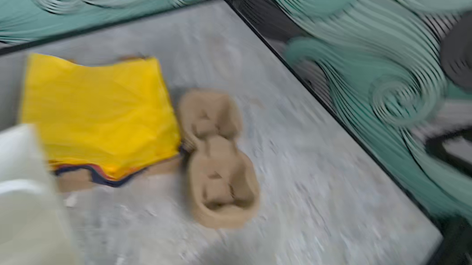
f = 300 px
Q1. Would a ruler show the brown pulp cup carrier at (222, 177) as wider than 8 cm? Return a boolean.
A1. True

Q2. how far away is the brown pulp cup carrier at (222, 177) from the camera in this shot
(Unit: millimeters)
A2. 486 mm, roughly.

